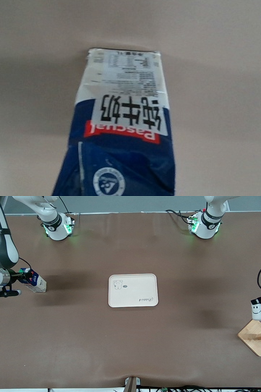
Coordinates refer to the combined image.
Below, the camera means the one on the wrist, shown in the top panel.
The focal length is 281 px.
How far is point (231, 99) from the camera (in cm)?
33.2
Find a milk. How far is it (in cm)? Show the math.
Position in the image: (121, 145)
Opposite edges: (65, 156), (174, 180)
Size in the image = sqrt((174 - 65)**2 + (180 - 156)**2) = 112 px
True size ~ 6.2 cm
Distance from the camera = focal length * true size / size in the image = 281 * 6.2 / 112 = 15.6 cm
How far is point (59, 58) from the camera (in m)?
0.300
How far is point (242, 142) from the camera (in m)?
0.370
